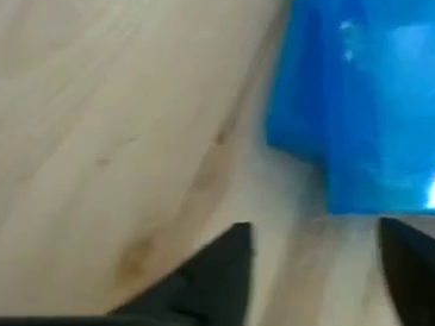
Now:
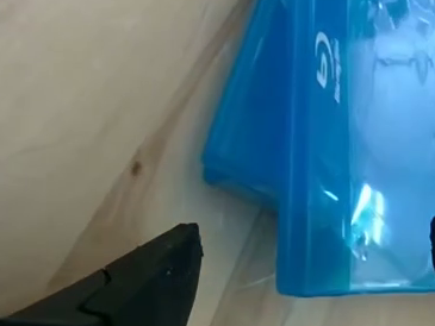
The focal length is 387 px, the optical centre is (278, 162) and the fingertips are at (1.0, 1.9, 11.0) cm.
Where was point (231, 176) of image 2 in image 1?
[290, 135]
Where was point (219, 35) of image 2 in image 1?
[267, 38]
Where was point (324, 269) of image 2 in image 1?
[364, 195]
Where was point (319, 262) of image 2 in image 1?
[360, 191]
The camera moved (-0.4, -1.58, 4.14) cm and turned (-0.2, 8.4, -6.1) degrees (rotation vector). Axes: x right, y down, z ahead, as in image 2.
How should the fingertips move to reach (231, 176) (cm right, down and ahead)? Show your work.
Match in image 1: (290, 135)
Lens distortion: small
Corrected for the turn = (290, 135) rotated by (0.2, -8.4, 6.1) degrees = (236, 132)
Shift in y = 132 - 176 = -44 px
Pixels from centre = 132 - 162 = -30 px
Depth = (focal length * move down - pixels from centre * move ahead) / shift = (387 * (-1.58) - (-30) * 4.14) / (-44) = (-611.46 - (-124.2)) / (-44) = -487.26 / (-44) = 11.1 cm
Right of the camera = (x - centre x) * depth / focal length = (231 - 278) * 11.1 / 387 = -1.3 cm
Down from the camera = (y - centre y) * depth / focal length = (176 - 162) * 11.1 / 387 = 0.4 cm
From the fingertips = (right, down, depth) - fingertips = (-1.3, 0.4, 11.1) - (1.0, 1.9, 11.0) = (-2.3, -1.5, 0.1) cm
If I closed now, would that point be between the fingertips? maybe
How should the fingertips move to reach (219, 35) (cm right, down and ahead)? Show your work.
Match in image 1: (267, 38)
Lens distortion: small
Corrected for the turn = (267, 38) rotated by (0.2, -8.4, 6.1) degrees = (223, 31)
Shift in x = 223 - 219 = 4 px, too small to triangulate
Depth ≈ 14.2 cm
Right of the camera = (x - centre x) * depth / focal length = (219 - 278) * 14.2 / 387 = -2.2 cm
Down from the camera = (y - centre y) * depth / focal length = (35 - 162) * 14.2 / 387 = -4.7 cm
From the fingertips = (right, down, depth) - fingertips = (-2.2, -4.7, 14.2) - (1.0, 1.9, 11.0) = (-3.2, -6.6, 3.2) cm
If I closed now, would that point be between the fingertips? no
